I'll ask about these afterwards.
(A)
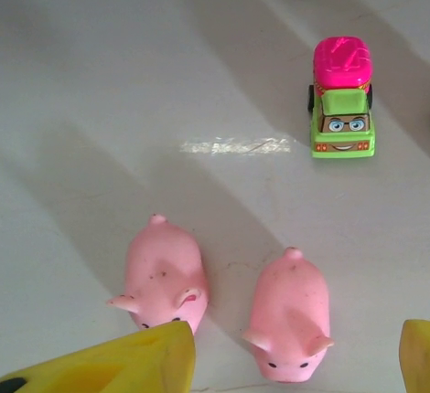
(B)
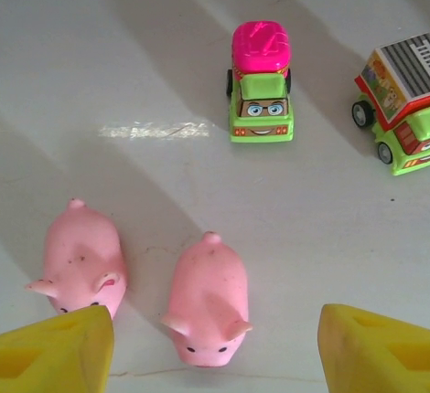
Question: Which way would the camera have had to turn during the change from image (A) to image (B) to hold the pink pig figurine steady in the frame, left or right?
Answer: left

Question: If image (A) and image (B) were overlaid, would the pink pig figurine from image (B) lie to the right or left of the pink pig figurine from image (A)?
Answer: left

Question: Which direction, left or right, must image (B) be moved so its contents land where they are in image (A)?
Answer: right

